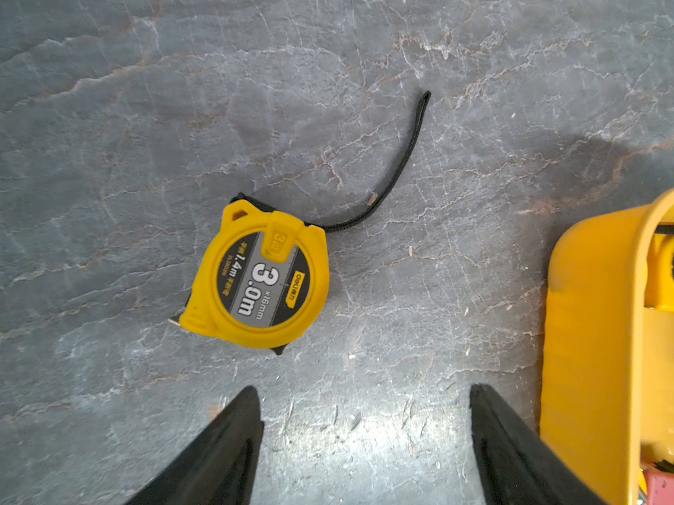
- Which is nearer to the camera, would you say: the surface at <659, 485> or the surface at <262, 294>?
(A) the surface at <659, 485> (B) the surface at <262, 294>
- B
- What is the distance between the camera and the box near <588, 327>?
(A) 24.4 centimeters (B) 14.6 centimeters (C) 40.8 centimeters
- B
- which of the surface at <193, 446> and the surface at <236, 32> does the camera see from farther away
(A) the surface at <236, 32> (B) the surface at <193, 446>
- A
